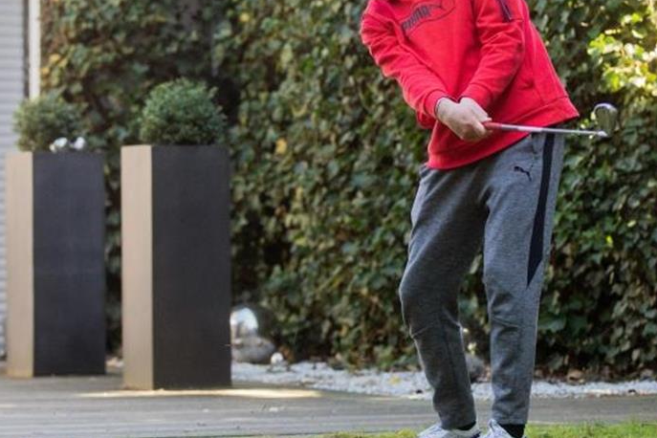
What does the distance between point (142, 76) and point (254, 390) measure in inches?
166

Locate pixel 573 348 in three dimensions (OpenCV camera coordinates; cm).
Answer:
(102, 54, 1215)

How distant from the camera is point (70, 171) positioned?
1365 cm

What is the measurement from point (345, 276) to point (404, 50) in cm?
631

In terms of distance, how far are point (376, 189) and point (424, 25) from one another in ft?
19.2

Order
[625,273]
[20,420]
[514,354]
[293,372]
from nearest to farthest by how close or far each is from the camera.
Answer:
[514,354] < [20,420] < [625,273] < [293,372]

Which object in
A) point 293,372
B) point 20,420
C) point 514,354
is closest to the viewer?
point 514,354

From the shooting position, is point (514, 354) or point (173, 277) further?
point (173, 277)

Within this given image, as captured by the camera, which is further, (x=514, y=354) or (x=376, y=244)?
(x=376, y=244)

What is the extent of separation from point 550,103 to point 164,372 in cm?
487

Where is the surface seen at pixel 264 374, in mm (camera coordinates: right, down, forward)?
(-303, 735, 13737)

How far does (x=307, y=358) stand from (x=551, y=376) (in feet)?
9.38

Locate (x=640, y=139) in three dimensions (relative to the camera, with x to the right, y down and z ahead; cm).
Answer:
(124, -32, 1155)

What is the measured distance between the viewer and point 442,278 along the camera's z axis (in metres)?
7.72

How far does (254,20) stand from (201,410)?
5.09 metres

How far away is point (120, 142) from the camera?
15.8m

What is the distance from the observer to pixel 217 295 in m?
12.2

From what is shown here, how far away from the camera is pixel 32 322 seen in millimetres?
13644

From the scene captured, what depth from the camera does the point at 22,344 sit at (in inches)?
542

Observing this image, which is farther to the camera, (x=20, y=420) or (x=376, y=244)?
(x=376, y=244)

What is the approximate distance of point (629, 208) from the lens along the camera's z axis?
11649mm

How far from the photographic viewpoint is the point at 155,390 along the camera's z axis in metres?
12.1

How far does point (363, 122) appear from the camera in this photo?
1355cm
